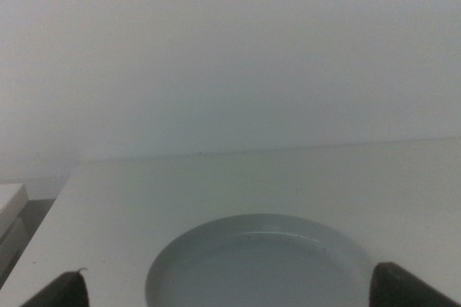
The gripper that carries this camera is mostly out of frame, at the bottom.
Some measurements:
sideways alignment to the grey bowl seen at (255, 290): right 3cm
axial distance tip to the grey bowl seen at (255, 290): 21cm
